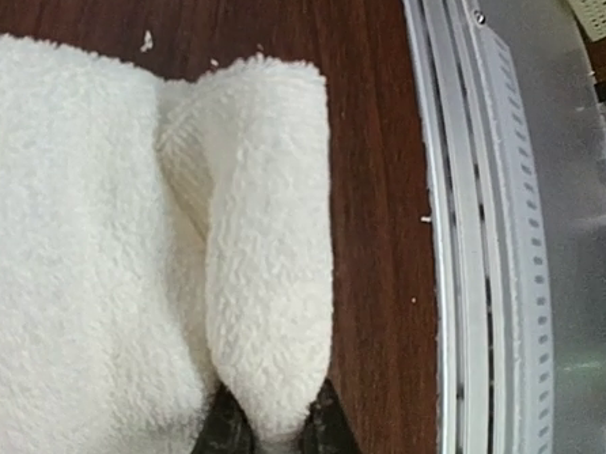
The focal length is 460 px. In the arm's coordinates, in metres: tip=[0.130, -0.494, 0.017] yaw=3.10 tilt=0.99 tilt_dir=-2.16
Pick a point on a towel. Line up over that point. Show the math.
Towel: pixel (76, 241)
Spot straight below the gripper: (245, 393)
Gap right in the picture ≈ -0.047 m
Gap up in the picture ≈ 0.030 m
Picture right, in the arm's axes = (cos(yaw), sin(yaw)) = (cos(3.10), sin(3.10)) = (-0.999, 0.042)
Picture up, in the arm's axes = (-sin(yaw), cos(yaw)) = (-0.042, -0.999)
Move = gap right · picture right + gap up · picture up = -0.047 · (-0.999, 0.042) + 0.030 · (-0.042, -0.999) = (0.046, -0.032) m
New position = tip + move = (0.130, -0.494) + (0.046, -0.032) = (0.176, -0.526) m
Distance to move = √(0.046² + (-0.032)²) = 0.056 m
Lined up to begin with (within 0.02 m)? 0.056 ≥ 0.02, so no
